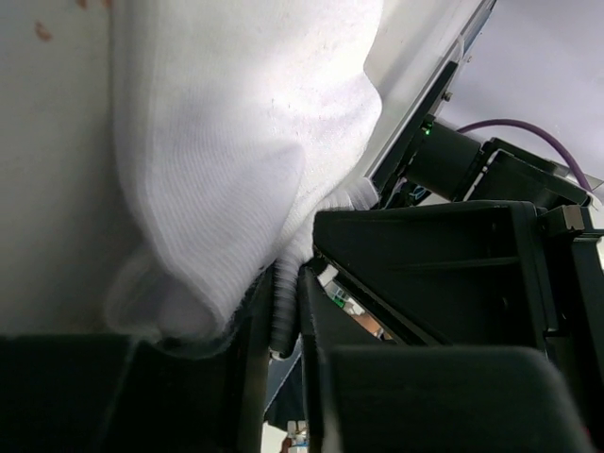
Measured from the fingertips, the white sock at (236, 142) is 75 millimetres away.
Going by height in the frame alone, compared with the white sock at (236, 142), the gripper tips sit lower.
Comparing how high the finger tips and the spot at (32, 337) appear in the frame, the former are higher.
